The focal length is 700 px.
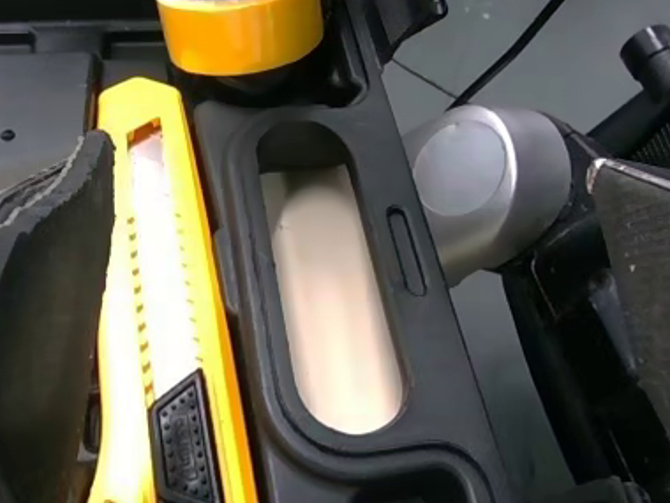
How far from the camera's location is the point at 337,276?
0.19 m

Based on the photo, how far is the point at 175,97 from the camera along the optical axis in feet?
0.66

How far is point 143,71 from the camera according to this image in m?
0.22

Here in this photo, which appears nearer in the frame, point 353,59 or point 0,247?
point 0,247

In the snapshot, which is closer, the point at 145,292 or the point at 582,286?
the point at 145,292

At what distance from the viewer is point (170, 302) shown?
167 millimetres

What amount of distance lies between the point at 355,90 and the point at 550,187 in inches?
7.38

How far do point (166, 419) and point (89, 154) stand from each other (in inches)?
3.17

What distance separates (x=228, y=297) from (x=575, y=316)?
0.724 feet

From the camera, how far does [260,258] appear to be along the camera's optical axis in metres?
0.17

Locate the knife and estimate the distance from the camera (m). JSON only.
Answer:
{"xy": [170, 323], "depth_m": 0.164}

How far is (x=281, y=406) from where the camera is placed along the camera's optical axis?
0.15 meters

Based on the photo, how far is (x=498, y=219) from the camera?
365mm

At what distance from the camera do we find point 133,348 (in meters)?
0.16

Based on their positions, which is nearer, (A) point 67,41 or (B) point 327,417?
(B) point 327,417

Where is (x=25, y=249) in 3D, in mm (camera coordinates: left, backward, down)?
(29, -65, 0)

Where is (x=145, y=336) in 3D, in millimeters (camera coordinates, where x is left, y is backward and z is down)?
(45, -163, 20)

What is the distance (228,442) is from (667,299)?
3.73 inches
